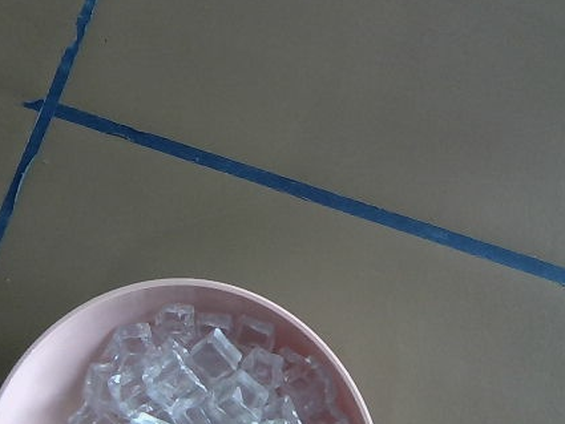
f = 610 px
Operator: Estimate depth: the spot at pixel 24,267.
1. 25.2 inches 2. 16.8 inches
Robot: 2. 16.8 inches
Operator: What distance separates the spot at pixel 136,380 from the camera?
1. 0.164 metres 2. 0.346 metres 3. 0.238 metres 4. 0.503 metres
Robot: 2. 0.346 metres
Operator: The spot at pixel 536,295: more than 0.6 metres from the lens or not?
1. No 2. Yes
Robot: 1. No
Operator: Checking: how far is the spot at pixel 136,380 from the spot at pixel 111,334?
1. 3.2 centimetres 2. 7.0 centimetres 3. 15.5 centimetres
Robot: 1. 3.2 centimetres
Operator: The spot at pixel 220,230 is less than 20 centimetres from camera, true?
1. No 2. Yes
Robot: 1. No
